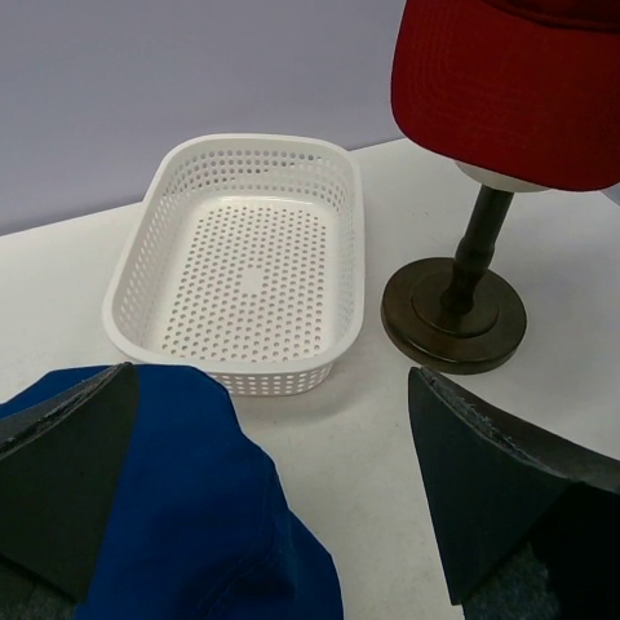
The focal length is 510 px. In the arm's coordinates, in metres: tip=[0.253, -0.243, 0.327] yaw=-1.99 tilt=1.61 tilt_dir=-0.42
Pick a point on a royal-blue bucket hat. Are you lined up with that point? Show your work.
Royal-blue bucket hat: pixel (204, 516)
Going straight down, the gripper lands at: (276, 506)
Gap right in the image ≈ -0.028 m
Gap up in the image ≈ -0.010 m
Image right, in the arm's axes = (cos(yaw), sin(yaw)) = (cos(-1.99), sin(-1.99)) = (-0.407, -0.913)
Image up, in the arm's axes = (-sin(yaw), cos(yaw)) = (0.913, -0.407)
Move = gap right × image right + gap up × image up = -0.028 × (-0.407, -0.913) + (-0.010) × (0.913, -0.407) = (0.002, 0.030) m
Goal = tip + move = (0.253, -0.243) + (0.002, 0.030) = (0.255, -0.213) m
Distance to move = √(0.002² + 0.030²) = 0.030 m
Lined up (within 0.02 m)? 0.030 ≥ 0.02, so no
